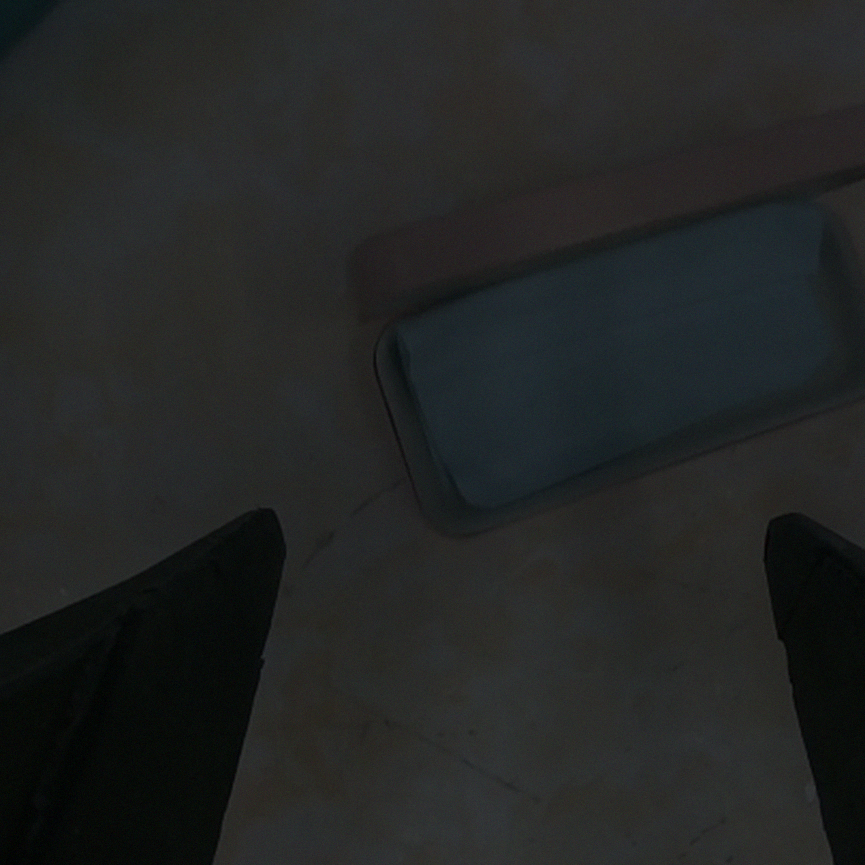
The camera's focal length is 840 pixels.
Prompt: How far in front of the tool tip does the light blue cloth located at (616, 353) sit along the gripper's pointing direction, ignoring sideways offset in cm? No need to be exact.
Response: About 11 centimeters

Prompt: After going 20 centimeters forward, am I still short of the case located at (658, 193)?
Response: No

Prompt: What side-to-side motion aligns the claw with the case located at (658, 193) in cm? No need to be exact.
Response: Right: 3 centimeters

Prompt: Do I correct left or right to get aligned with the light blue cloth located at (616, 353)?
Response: Right

